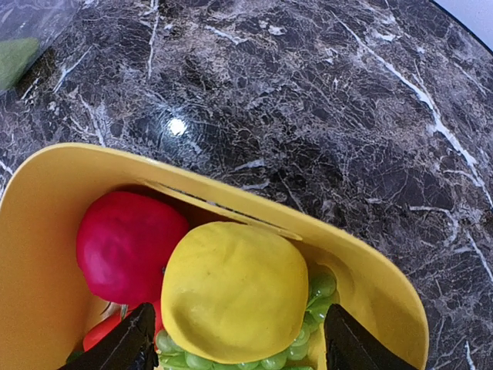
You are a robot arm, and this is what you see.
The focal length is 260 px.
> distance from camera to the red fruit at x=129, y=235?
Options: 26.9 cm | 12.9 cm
12.9 cm
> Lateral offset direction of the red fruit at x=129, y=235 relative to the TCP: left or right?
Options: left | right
left
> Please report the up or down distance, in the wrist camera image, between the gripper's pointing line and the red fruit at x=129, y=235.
0.8 cm up
